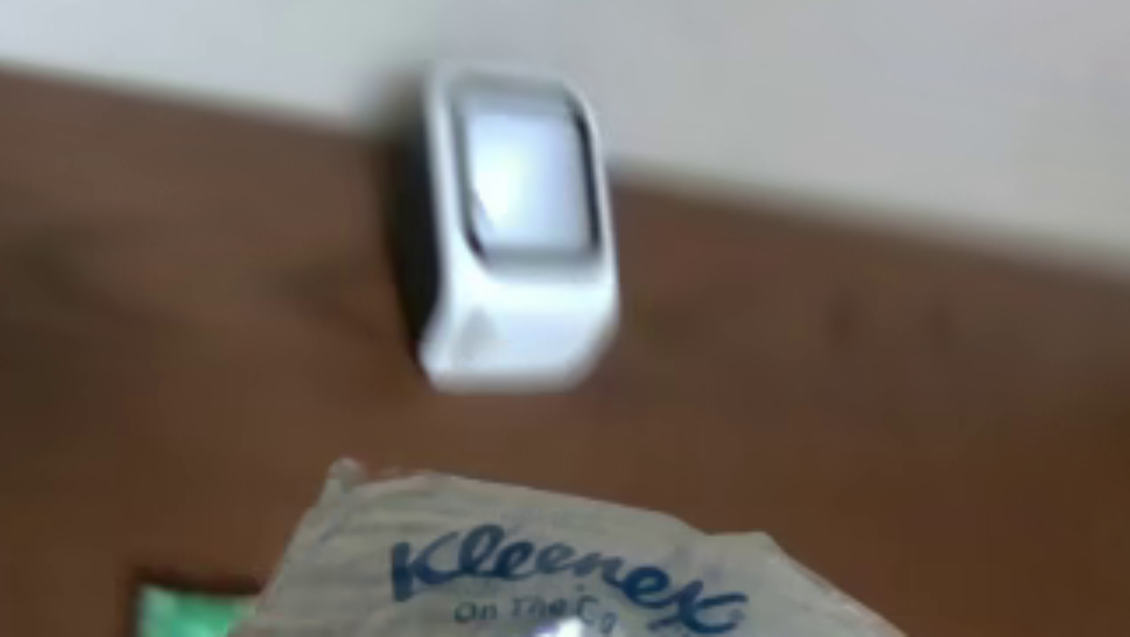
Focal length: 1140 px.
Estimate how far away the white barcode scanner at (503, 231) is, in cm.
52.8
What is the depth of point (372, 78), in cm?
55.9
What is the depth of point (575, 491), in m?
0.555
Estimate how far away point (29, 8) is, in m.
0.478
